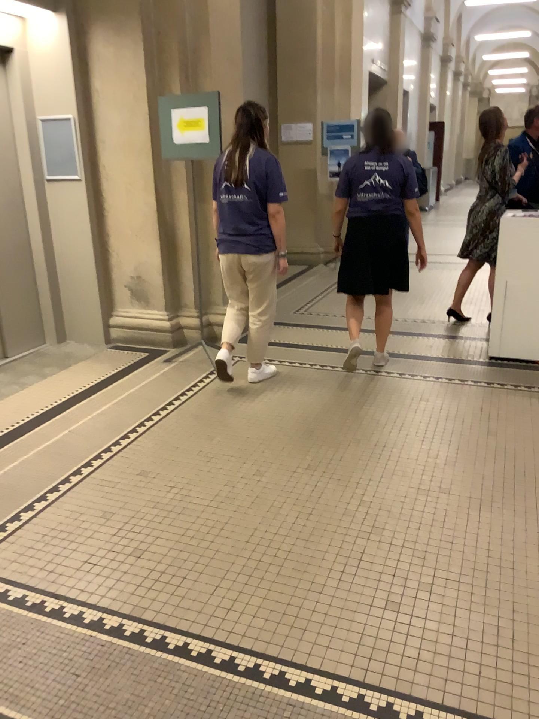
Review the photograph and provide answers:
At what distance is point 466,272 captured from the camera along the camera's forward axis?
480 cm

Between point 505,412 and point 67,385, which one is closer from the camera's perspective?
point 505,412

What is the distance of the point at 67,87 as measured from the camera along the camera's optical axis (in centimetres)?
442

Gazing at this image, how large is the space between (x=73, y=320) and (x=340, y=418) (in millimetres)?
2624

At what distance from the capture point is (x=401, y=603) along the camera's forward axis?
2.00 metres

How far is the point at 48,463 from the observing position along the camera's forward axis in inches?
118

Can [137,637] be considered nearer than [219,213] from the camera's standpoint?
Yes

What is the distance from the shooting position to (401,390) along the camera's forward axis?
3814 millimetres

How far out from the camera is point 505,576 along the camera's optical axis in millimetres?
2117

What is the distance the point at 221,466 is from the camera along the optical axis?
294 centimetres

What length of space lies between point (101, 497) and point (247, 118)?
2.25 m

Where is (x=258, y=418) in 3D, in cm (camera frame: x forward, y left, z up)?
(346, 6, -39)

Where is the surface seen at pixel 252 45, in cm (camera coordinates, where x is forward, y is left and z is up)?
(499, 13, 255)

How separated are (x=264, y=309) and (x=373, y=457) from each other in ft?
4.20

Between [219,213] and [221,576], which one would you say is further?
[219,213]

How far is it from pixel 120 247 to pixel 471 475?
3.20 metres

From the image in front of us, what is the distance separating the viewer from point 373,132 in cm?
372

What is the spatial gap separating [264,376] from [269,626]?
2.26 metres

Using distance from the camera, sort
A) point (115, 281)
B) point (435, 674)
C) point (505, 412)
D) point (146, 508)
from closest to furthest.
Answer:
point (435, 674) < point (146, 508) < point (505, 412) < point (115, 281)

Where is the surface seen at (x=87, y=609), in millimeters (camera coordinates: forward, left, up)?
(2018, 611, -868)

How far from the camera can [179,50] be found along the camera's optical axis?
4293 millimetres

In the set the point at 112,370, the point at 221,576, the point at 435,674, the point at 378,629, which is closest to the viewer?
the point at 435,674

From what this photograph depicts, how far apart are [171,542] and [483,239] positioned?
3.61 metres
